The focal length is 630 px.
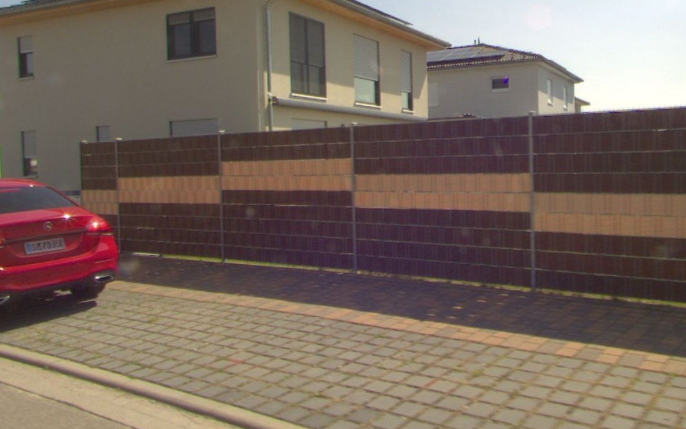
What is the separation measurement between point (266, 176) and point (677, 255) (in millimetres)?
5658

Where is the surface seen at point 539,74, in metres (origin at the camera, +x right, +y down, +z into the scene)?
(9.61, -6.58, 29.56)

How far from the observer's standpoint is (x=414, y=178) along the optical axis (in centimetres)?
759

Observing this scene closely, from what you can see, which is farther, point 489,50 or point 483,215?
point 489,50

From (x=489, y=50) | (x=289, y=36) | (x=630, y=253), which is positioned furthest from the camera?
(x=489, y=50)

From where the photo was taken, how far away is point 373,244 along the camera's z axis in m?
8.09

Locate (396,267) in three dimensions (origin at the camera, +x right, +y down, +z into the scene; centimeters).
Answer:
(67, 64, 785)

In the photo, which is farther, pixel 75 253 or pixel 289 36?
pixel 289 36

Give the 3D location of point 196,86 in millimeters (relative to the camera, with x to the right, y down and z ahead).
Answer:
(-3748, -3221, 17006)

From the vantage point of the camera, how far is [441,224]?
24.1 feet

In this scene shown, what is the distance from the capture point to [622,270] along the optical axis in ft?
19.6

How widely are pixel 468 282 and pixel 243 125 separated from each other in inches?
408

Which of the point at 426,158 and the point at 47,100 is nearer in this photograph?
the point at 426,158

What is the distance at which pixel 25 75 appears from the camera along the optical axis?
20.7m

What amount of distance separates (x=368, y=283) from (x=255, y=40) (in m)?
9.92

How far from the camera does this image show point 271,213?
9220 millimetres

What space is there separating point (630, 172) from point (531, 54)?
2545cm

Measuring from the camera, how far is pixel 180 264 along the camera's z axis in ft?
32.4

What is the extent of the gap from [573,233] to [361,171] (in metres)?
2.88

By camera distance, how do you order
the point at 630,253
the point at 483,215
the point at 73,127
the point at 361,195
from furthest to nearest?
1. the point at 73,127
2. the point at 361,195
3. the point at 483,215
4. the point at 630,253

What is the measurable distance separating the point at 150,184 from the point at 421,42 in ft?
47.6

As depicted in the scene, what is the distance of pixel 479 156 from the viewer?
6952 millimetres

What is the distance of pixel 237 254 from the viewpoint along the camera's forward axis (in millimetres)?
9701
